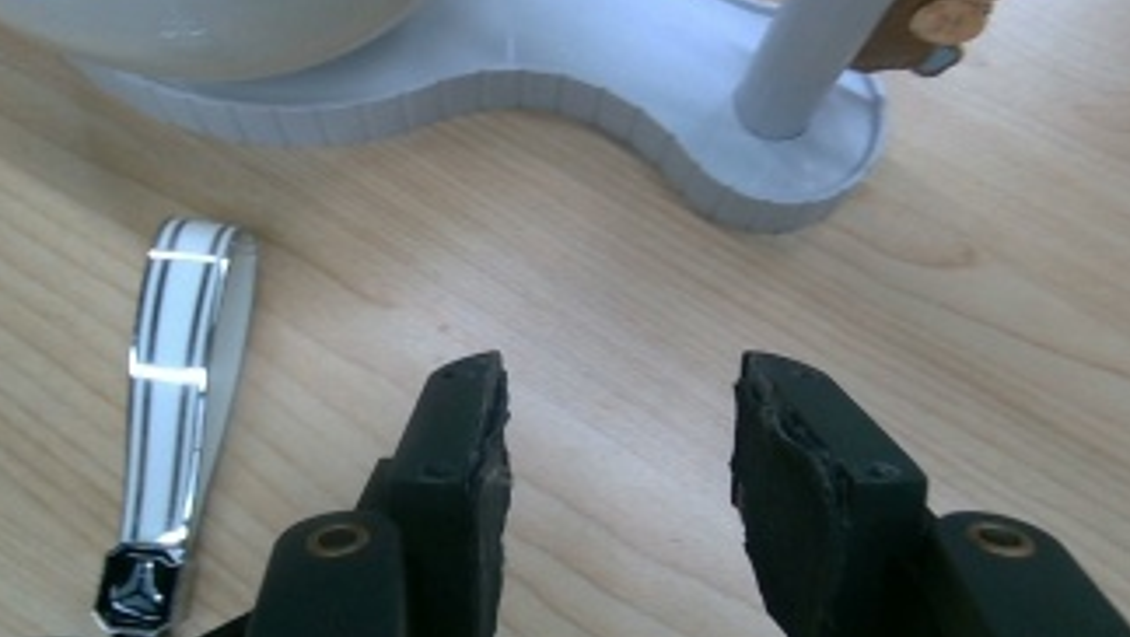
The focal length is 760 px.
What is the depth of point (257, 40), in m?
0.138
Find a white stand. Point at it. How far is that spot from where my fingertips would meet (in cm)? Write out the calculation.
Where the fingertips would meet: at (621, 432), depth: about 11.2 cm
White stand: at (610, 40), depth: about 19.2 cm
Ahead = object depth - fingertip depth = 19.2 - 11.2 = 8.0 cm
Right of the fingertips: about 0.4 cm
Down from the fingertips: about -9.4 cm
Total distance = sqrt(ahead^2 + right^2 + down^2) = sqrt(8.0^2 + 0.4^2 + (-9.4)^2) = 12.3 cm
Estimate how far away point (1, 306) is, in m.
0.177
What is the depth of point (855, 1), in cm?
14.7
